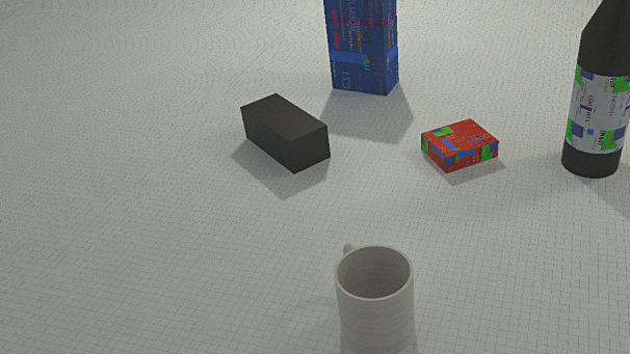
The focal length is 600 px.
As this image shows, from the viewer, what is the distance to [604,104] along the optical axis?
710mm

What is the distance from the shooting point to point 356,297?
1.782 feet

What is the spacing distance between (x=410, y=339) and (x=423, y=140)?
0.35 metres

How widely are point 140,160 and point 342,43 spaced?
37.1 cm

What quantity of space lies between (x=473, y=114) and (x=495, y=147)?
12.7 cm

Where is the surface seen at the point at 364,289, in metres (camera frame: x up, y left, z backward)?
(-0.119, -0.052, -0.629)

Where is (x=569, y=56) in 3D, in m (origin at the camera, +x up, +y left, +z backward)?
(0.223, -0.467, -1.071)

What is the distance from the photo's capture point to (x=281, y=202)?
0.81m

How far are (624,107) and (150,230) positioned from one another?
24.33 inches

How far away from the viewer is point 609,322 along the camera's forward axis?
22.89 inches

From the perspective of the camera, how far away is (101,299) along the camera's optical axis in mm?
701

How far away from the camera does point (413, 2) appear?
136.9 cm

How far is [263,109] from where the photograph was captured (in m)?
0.91

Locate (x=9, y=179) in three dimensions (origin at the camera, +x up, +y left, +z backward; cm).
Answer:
(-0.4, 44.7, -93.3)

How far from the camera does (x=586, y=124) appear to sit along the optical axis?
2.416 feet

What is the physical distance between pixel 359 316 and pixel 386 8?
560mm

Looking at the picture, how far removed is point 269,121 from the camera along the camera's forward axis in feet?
2.88
